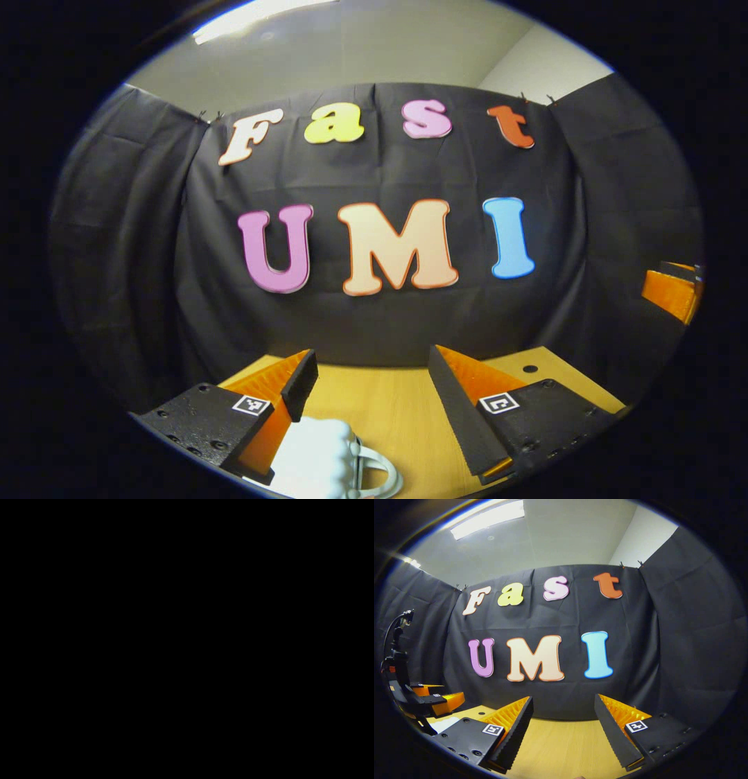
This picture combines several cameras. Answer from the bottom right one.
<question>I want to know how far the spot at pixel (617, 693) is from the camera.
[a] 61.9 cm [b] 125.2 cm</question>
<answer>[a] 61.9 cm</answer>
<question>How far back from the lens is the spot at pixel (639, 659)?
[a] 43.9 cm [b] 93.1 cm [c] 63.9 cm</question>
<answer>[c] 63.9 cm</answer>
<question>how much behind the spot at pixel (602, 661) is the spot at pixel (545, 621)
[a] 79.0 cm [b] 40.4 cm [c] 10.5 cm [d] 20.6 cm</question>
<answer>[c] 10.5 cm</answer>
